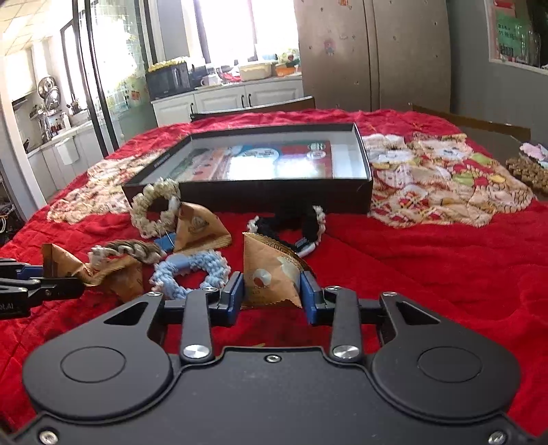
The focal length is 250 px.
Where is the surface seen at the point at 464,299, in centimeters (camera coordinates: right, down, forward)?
(14.7, 6.4, 14.7)

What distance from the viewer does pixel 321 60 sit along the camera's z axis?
1.220m

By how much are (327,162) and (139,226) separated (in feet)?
0.868

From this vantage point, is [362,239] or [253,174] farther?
[253,174]

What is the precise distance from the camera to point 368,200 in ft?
0.809

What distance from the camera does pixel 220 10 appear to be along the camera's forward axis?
5.836 feet

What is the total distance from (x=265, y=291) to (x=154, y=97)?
2.392 metres

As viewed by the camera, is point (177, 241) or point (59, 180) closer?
point (177, 241)

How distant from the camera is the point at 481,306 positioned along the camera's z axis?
13.7cm

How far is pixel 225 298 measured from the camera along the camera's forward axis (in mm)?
97

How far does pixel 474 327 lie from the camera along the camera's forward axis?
12.4 cm

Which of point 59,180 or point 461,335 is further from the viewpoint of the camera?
point 59,180

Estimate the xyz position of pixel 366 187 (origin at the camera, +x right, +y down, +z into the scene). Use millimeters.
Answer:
(92, -28, 238)

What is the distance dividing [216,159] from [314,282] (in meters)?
0.359

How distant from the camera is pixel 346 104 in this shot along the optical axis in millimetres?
1331

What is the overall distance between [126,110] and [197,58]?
0.815 metres

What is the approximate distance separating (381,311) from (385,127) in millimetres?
504

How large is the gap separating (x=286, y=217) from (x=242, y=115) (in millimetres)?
506

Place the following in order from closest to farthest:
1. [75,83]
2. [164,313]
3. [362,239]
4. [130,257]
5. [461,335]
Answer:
[461,335] < [164,313] < [130,257] < [362,239] < [75,83]

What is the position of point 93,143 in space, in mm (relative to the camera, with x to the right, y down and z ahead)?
(-1837, -737, 2065)

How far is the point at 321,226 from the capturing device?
0.223 m

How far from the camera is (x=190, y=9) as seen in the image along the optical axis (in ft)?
5.702

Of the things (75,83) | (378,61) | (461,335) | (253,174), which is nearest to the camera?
(461,335)
